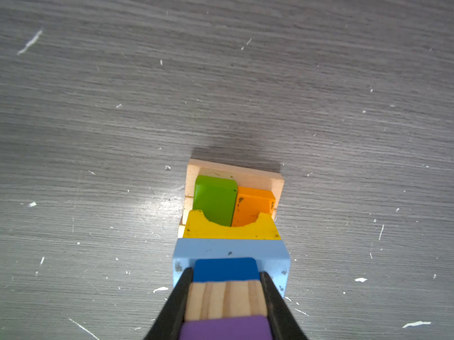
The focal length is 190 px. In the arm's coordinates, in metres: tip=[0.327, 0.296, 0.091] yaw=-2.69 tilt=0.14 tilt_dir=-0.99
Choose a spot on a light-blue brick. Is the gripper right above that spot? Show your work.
Light-blue brick: at (230, 250)
Where the gripper would land: (230, 223)
Offset right in the picture ≈ 0.001 m
Offset up in the picture ≈ 0.011 m (measured in the arm's xy plane; from this camera angle, the point appears below the landing spot)
Picture right, in the arm's axes = (cos(yaw), sin(yaw)) = (cos(-2.69), sin(-2.69)) = (-0.900, -0.436)
Picture up, in the arm's axes = (-sin(yaw), cos(yaw)) = (0.436, -0.900)
Move = offset right × picture right + offset up × picture up = 0.001 × (-0.900, -0.436) + 0.011 × (0.436, -0.900) = (0.004, -0.010) m
Target = tip + move = (0.327, 0.296) + (0.004, -0.010) = (0.331, 0.286) m
Distance to move = √(0.004² + (-0.010)²) = 0.011 m
Lined up (within 0.02 m)? 0.011 < 0.02, so yes
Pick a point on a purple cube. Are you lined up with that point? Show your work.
Purple cube: at (226, 328)
Where the gripper would land: (230, 223)
Offset right in the picture ≈ -0.001 m
Offset up in the picture ≈ 0.013 m (measured in the arm's xy plane; from this camera angle, the point appears below the landing spot)
Picture right, in the arm's axes = (cos(yaw), sin(yaw)) = (cos(-2.69), sin(-2.69)) = (-0.900, -0.436)
Picture up, in the arm's axes = (-sin(yaw), cos(yaw)) = (0.436, -0.900)
Move = offset right × picture right + offset up × picture up = -0.001 × (-0.900, -0.436) + 0.013 × (0.436, -0.900) = (0.007, -0.011) m
Target = tip + move = (0.327, 0.296) + (0.007, -0.011) = (0.334, 0.285) m
Distance to move = √(0.007² + (-0.011)²) = 0.013 m
Lined up (within 0.02 m)? 0.013 < 0.02, so yes
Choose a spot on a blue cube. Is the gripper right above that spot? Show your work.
Blue cube: at (226, 269)
Where the gripper would land: (230, 223)
Offset right in the picture ≈ -0.001 m
Offset up in the picture ≈ 0.013 m (measured in the arm's xy plane; from this camera angle, the point appears below the landing spot)
Picture right, in the arm's axes = (cos(yaw), sin(yaw)) = (cos(-2.69), sin(-2.69)) = (-0.900, -0.436)
Picture up, in the arm's axes = (-sin(yaw), cos(yaw)) = (0.436, -0.900)
Move = offset right × picture right + offset up × picture up = -0.001 × (-0.900, -0.436) + 0.013 × (0.436, -0.900) = (0.007, -0.011) m
Target = tip + move = (0.327, 0.296) + (0.007, -0.011) = (0.334, 0.285) m
Distance to move = √(0.007² + (-0.011)²) = 0.013 m
Lined up (within 0.02 m)? 0.013 < 0.02, so yes
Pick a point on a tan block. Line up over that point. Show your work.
Tan block: at (226, 300)
Where the gripper would land: (230, 223)
Offset right in the picture ≈ 0.000 m
Offset up in the picture ≈ 0.013 m (measured in the arm's xy plane; from this camera angle, the point appears below the landing spot)
Picture right, in the arm's axes = (cos(yaw), sin(yaw)) = (cos(-2.69), sin(-2.69)) = (-0.900, -0.436)
Picture up, in the arm's axes = (-sin(yaw), cos(yaw)) = (0.436, -0.900)
Move = offset right × picture right + offset up × picture up = 0.000 × (-0.900, -0.436) + 0.013 × (0.436, -0.900) = (0.006, -0.012) m
Target = tip + move = (0.327, 0.296) + (0.006, -0.012) = (0.333, 0.284) m
Distance to move = √(0.006² + (-0.012)²) = 0.013 m
Already lined up (within 0.02 m)? 0.013 < 0.02, so yes
